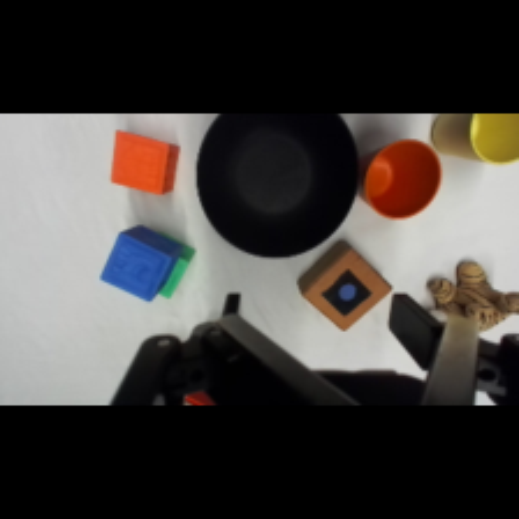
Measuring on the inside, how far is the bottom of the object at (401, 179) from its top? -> 8 cm
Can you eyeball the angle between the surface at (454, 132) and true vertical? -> 8 degrees
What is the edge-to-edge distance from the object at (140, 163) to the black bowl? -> 3 cm
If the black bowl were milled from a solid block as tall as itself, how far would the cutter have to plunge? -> 6 cm
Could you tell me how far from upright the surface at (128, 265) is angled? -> 87 degrees
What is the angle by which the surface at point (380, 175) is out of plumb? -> 86 degrees
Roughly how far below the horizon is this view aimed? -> 72 degrees
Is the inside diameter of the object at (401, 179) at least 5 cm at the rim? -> yes
